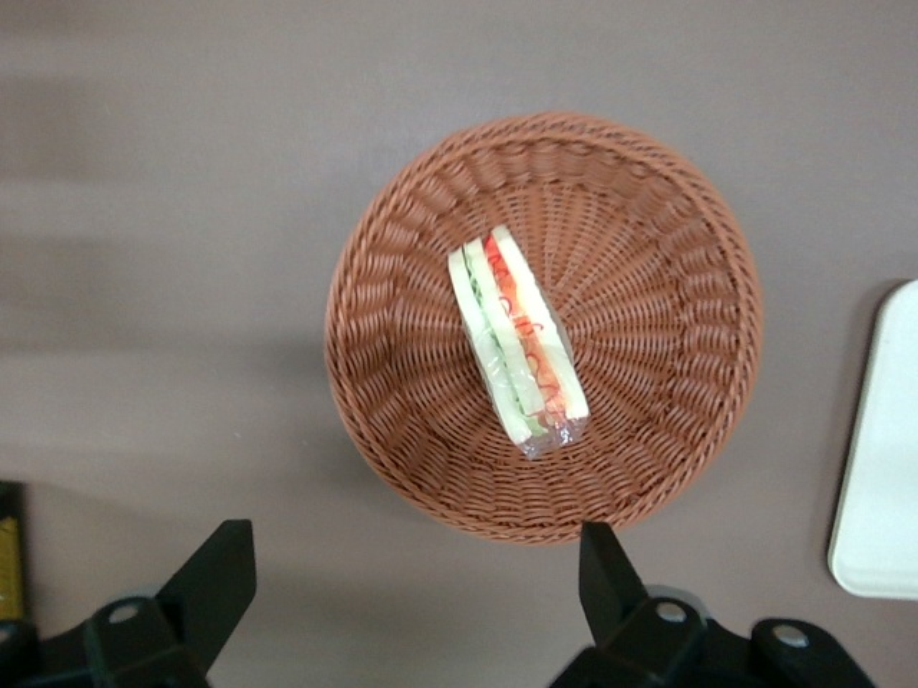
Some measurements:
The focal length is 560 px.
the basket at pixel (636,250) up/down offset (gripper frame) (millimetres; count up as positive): 85
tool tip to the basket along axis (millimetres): 254
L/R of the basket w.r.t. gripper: right
